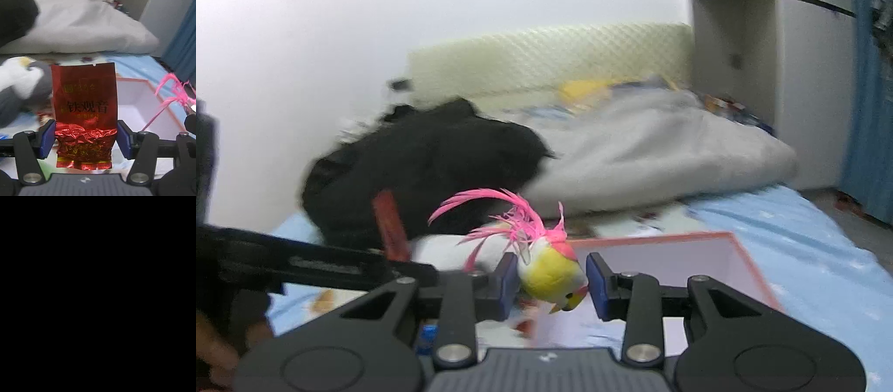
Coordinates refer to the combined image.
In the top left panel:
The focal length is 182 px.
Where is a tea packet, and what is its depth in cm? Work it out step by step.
Pixel: (84, 114)
Edge pixels: (55, 118), (117, 116)
Apparent span = √((117 − 55)² + (118 − 116)²) = 62 px
Actual span ≈ 5.1 cm
Distance = focal length × actual span / apparent span = 182 × 5.1 / 62 = 15.0 cm
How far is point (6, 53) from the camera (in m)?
0.575
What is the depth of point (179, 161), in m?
0.069
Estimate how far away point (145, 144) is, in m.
0.090
